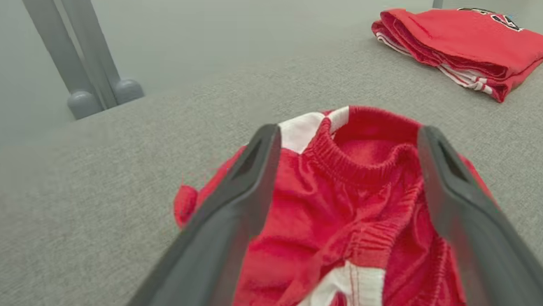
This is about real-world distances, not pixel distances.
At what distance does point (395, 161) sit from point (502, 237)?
13.2 centimetres

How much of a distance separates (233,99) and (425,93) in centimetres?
20.0

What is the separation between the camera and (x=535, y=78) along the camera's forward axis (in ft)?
1.142

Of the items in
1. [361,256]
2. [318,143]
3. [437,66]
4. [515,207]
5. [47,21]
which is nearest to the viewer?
[361,256]

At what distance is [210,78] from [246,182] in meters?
0.324

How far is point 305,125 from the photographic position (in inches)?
8.49

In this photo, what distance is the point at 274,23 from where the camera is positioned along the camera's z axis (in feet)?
2.452

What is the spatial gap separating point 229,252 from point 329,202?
0.400 ft

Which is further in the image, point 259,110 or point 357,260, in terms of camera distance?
point 259,110

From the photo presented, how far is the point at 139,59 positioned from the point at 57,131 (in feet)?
1.133

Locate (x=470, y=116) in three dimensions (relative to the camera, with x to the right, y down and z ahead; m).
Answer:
(0.193, -0.034, 0.303)

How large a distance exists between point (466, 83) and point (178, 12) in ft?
1.683

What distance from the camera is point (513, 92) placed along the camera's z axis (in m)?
0.329

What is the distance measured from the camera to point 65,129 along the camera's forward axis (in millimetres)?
344

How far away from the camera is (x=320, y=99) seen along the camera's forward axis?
1.100ft

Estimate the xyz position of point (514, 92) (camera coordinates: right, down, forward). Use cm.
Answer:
(26.7, -6.6, 33.0)

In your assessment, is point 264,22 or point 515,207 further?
point 264,22

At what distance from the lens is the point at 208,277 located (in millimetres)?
70

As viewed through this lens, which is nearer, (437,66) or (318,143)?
(318,143)

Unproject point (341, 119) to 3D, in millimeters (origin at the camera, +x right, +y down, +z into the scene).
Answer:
(44, -22, 214)

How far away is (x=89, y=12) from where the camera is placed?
1.859ft

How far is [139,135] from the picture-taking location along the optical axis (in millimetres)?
319

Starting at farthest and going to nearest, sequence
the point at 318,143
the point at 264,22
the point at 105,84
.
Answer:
the point at 264,22 > the point at 105,84 > the point at 318,143
